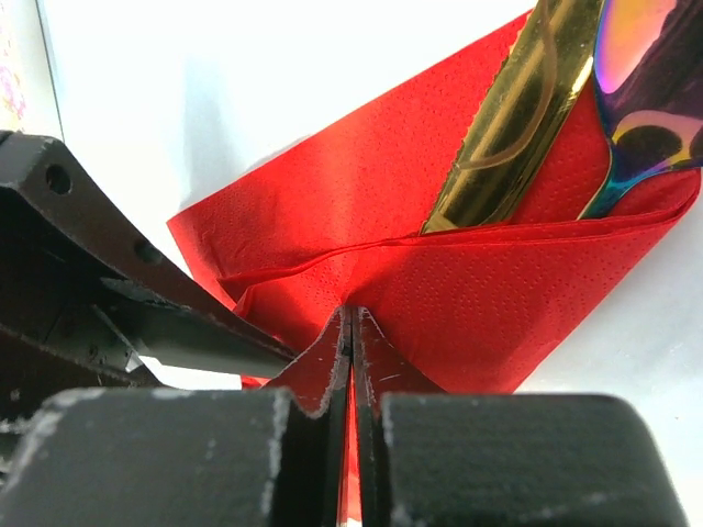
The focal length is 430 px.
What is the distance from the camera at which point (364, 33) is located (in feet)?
0.357

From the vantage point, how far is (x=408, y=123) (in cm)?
11.1

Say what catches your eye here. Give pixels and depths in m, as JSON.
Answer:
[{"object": "paper napkin", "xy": [363, 208], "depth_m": 0.132}, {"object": "utensils", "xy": [516, 121], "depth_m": 0.093}]

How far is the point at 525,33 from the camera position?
0.282 ft

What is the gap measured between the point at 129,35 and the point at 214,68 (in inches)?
2.05

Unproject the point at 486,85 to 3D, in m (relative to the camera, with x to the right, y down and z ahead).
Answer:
(0.029, -0.040, 0.095)

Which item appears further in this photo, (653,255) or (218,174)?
(218,174)

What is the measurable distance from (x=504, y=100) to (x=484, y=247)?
35 mm

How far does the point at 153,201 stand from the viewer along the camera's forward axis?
0.213 metres

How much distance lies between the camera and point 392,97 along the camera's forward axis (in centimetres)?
11.1

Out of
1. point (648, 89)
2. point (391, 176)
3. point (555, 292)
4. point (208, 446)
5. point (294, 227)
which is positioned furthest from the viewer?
point (294, 227)

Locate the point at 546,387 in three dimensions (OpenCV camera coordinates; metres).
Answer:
(0.053, 0.034, 0.119)

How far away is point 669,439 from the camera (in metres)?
0.104

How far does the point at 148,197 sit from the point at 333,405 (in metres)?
0.186

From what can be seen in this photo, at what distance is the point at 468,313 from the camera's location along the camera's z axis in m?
0.116

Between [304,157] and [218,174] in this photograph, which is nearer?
[304,157]

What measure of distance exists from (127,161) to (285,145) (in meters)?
0.115

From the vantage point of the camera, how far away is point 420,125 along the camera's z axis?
10.9cm
